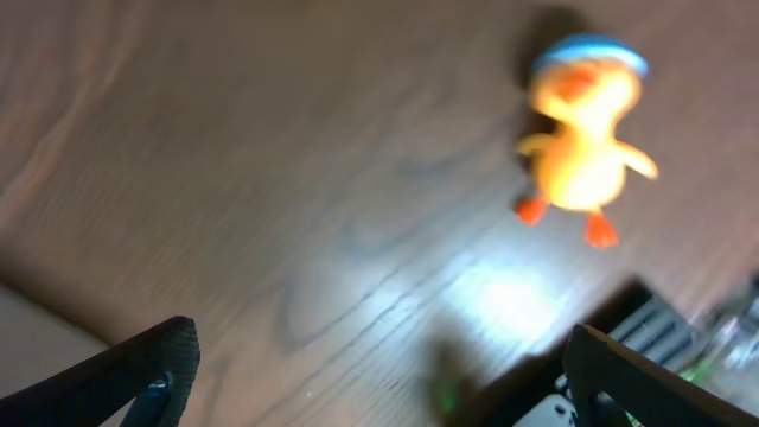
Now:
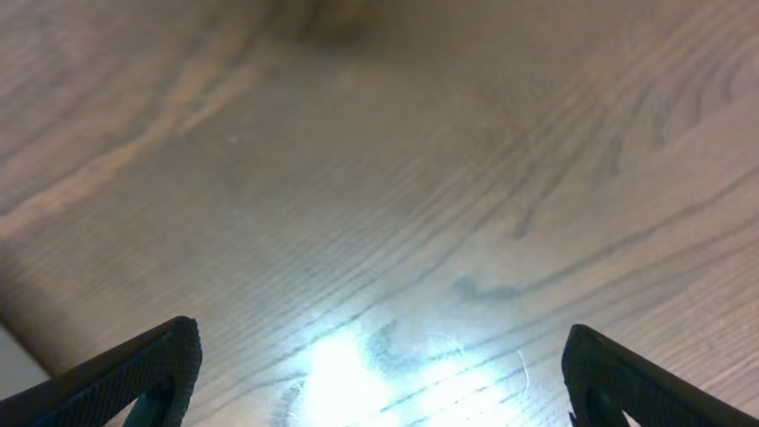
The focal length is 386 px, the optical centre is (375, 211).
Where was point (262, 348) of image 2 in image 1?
[244, 269]
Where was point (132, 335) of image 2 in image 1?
[134, 286]
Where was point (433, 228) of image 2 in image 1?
[359, 119]
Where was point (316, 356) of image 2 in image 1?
[292, 265]
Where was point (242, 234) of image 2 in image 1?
[190, 174]
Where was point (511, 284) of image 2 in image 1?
[450, 152]
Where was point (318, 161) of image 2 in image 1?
[231, 87]
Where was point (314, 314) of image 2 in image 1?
[280, 231]
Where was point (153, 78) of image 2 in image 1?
[55, 52]
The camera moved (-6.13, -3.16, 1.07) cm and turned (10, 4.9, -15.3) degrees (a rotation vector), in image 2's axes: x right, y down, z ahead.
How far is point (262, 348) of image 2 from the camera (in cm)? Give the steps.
Same point in image 1: (244, 269)
Lens distortion: small
With the camera's turn undone = (244, 269) rotated by (-10, -4.9, 15.3) degrees = (180, 298)
Parallax in x = 180 - 262 = -82 px
Pixels from centre = 180 - 375 = -195 px
Depth = (focal length × move right - pixels from centre × move ahead) / parallax = (386 × (-6.13) - (-195) × 1.07) / (-82) = (-2366.18 - (-208.65)) / (-82) = -2157.53 / (-82) = 26.3 cm
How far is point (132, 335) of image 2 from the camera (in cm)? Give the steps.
Same point in image 1: (134, 286)
Lens distortion: small
With the camera's turn undone = (134, 286) rotated by (-10, -4.9, 15.3) degrees = (53, 286)
Parallax in x = 53 - 132 = -79 px
Pixels from centre = 53 - 375 = -322 px
Depth = (focal length × move right - pixels from centre × move ahead) / parallax = (386 × (-6.13) - (-322) × 1.07) / (-79) = (-2366.18 - (-344.54)) / (-79) = -2021.64 / (-79) = 25.6 cm
